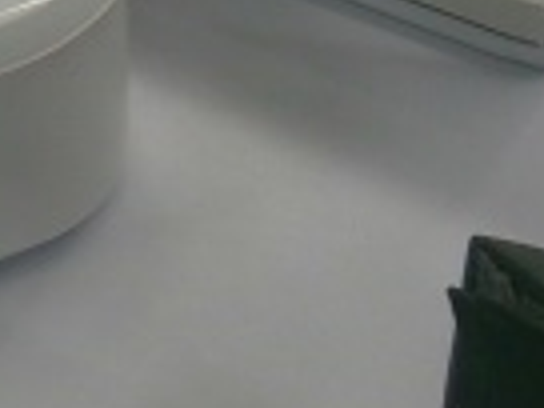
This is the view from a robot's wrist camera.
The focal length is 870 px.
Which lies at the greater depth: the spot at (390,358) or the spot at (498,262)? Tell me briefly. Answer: My answer is the spot at (390,358).
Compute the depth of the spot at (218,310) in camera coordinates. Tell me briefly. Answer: Around 16.3 cm.
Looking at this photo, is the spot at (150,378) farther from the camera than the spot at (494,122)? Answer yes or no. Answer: No.
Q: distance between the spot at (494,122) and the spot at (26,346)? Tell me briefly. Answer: Looks like 10.6 cm.
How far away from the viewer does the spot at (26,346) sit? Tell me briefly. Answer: The spot at (26,346) sits about 15.5 cm away.
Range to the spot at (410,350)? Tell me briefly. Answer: Estimated at 16.2 cm.
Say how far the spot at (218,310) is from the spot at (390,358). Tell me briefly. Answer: It comes to 3.1 cm.
